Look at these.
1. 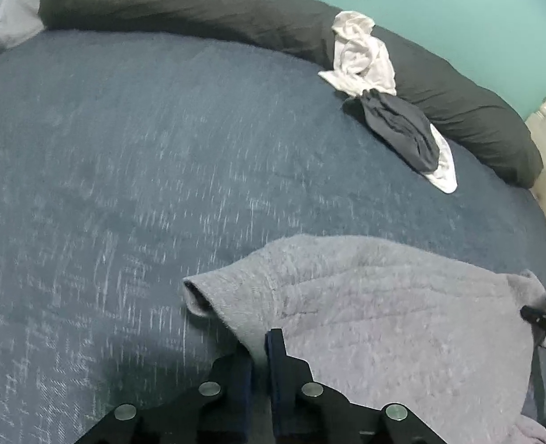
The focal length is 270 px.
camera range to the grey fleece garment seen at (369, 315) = 17.5 cm
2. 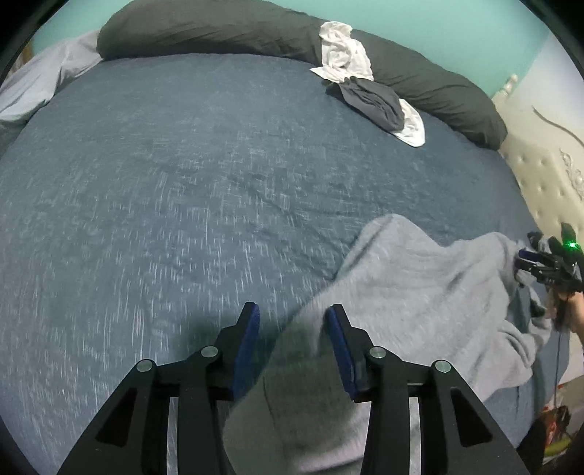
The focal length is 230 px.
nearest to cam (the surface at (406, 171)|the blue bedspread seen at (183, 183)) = the blue bedspread seen at (183, 183)
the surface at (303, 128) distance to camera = 33.2 cm
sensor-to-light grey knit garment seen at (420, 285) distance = 20.2 cm
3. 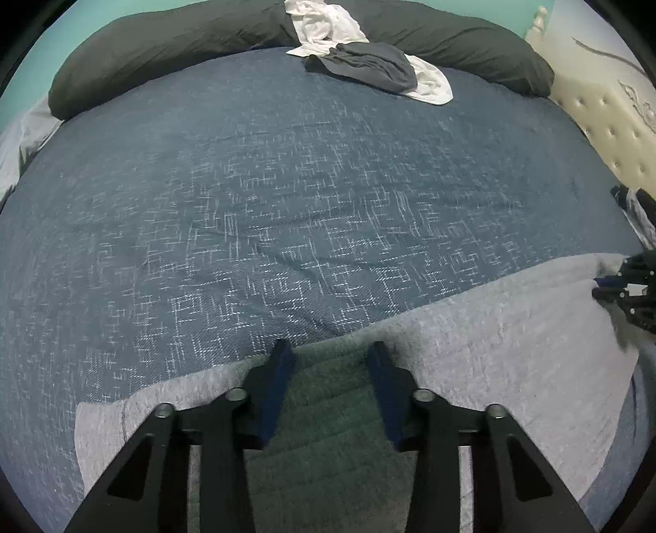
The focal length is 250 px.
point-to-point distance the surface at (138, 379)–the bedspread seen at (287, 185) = 18.7 cm
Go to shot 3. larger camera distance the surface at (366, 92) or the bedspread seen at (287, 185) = the surface at (366, 92)
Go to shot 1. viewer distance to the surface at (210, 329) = 15.2 cm
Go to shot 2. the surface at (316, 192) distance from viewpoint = 26.6 cm
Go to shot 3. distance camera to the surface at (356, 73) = 32.6 cm
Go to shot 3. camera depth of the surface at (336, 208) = 19.4 cm
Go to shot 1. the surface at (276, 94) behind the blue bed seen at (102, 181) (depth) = 21.1 cm
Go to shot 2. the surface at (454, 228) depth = 34.0 cm
